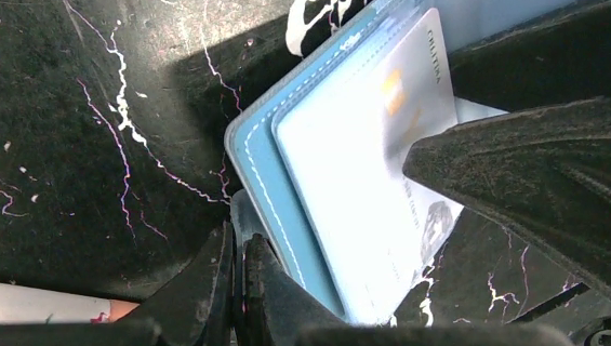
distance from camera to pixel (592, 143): 4.1 inches
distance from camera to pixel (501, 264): 9.7 inches
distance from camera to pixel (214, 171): 5.6 inches
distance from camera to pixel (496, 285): 10.0 inches
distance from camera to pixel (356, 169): 5.3 inches
